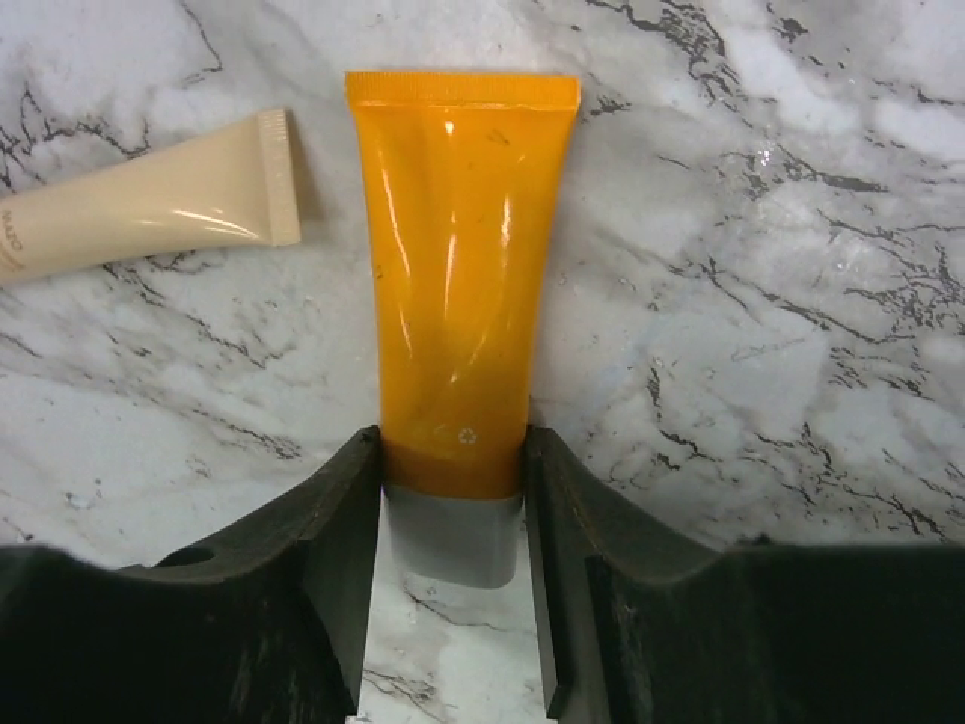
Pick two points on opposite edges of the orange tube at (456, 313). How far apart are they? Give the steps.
Physical span ≈ 11.5 cm
Edges: (451, 582), (462, 72)
Span in pixels = √((462 − 451)² + (582 − 72)²) = 510 px
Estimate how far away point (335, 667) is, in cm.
8.5
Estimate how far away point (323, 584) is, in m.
0.080
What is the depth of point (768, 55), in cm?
11.4
